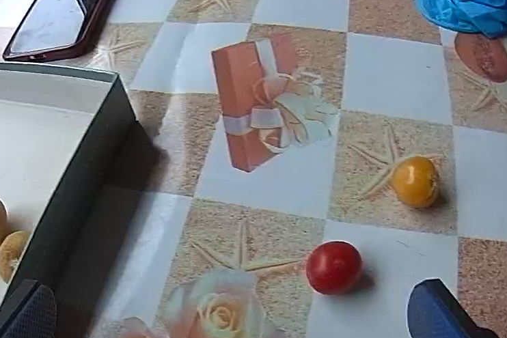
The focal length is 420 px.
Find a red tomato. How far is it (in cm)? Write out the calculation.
Location: (333, 266)
Edges: (305, 268), (361, 268)
Apparent span = 361 - 305 = 56 px
Real span ~ 2.2 cm
Distance from the camera = focal length * real span / apparent span = 420 * 2.2 / 56 = 16.5 cm
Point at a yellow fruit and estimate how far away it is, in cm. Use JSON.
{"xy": [417, 174], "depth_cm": 17.3}
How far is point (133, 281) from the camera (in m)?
0.183
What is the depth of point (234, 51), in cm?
25.8
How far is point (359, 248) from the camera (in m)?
0.179
